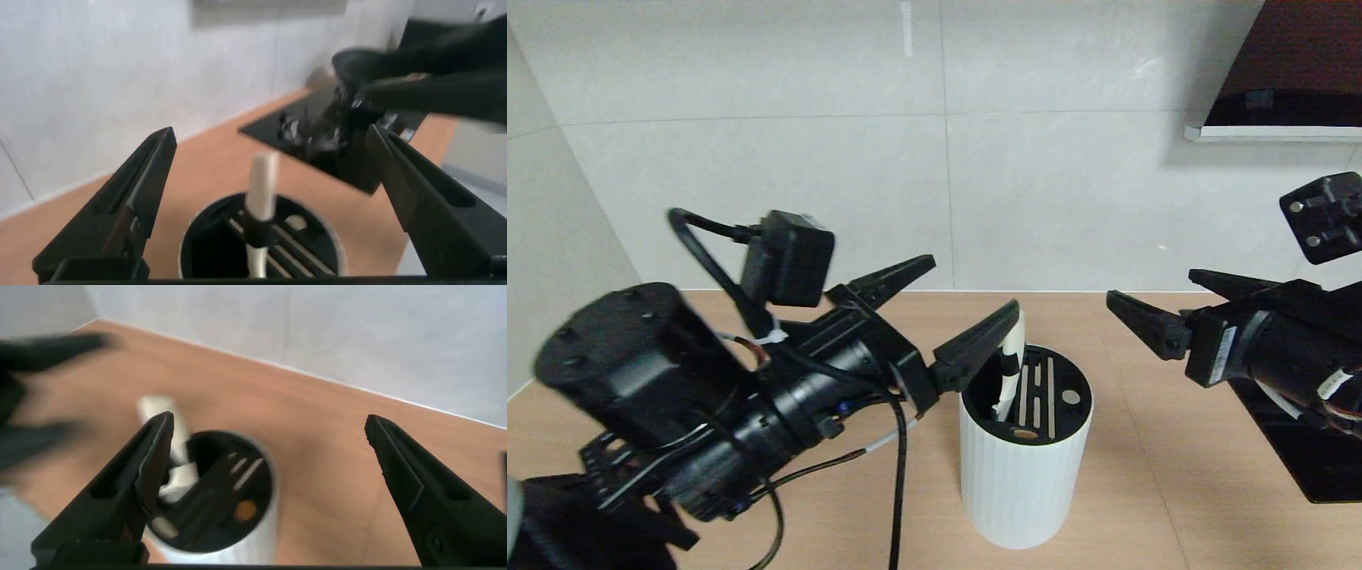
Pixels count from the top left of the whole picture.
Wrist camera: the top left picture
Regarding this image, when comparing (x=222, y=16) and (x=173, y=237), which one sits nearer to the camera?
(x=173, y=237)

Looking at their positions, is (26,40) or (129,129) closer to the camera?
(26,40)

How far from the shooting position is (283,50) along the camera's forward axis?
37.05 inches

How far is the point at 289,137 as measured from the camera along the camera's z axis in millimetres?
806

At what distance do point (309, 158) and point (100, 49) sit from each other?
56.5cm

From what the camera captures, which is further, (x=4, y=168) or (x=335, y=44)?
(x=335, y=44)

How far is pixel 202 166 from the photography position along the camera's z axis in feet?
2.164

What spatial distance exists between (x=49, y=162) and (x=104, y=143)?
113mm

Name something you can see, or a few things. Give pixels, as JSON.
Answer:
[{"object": "white-handled utensil", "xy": [259, 197]}]

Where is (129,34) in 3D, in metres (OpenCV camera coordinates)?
(-0.272, -0.240, 0.555)

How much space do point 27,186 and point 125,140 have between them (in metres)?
0.217

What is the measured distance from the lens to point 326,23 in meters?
1.089

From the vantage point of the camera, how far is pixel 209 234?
24.1 centimetres

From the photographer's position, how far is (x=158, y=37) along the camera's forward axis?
608mm

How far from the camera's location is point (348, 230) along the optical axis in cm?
51.4

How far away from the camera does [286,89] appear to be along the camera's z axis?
3.477 feet

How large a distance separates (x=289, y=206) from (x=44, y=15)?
51.9 cm

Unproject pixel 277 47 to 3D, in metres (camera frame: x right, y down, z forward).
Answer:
(0.086, -0.346, 0.911)
